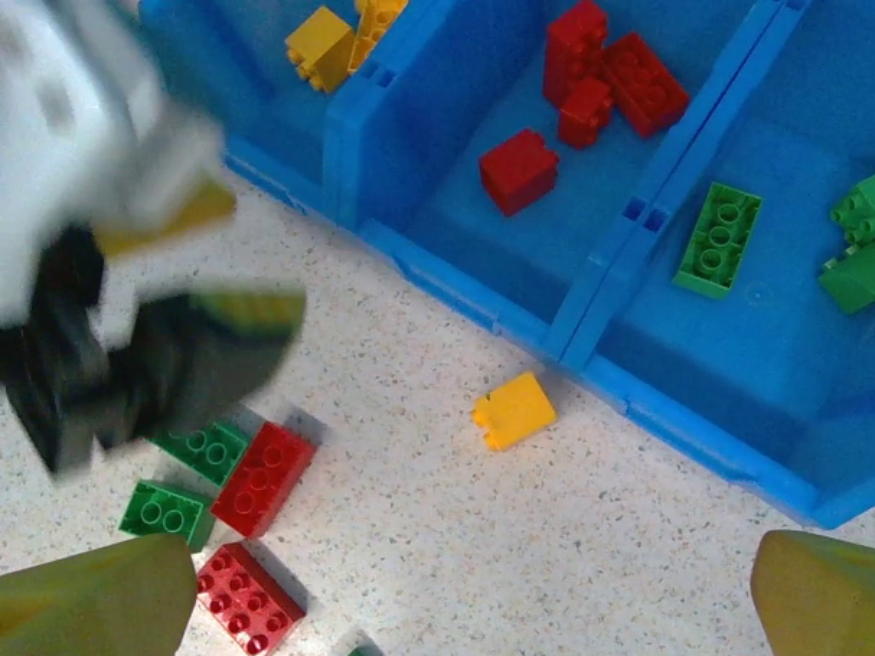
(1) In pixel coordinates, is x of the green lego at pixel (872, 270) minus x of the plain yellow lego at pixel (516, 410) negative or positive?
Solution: positive
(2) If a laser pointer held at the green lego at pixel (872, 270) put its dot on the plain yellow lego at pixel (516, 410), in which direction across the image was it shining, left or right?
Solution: left
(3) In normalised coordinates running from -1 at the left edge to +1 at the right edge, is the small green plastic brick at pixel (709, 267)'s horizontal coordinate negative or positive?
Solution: positive
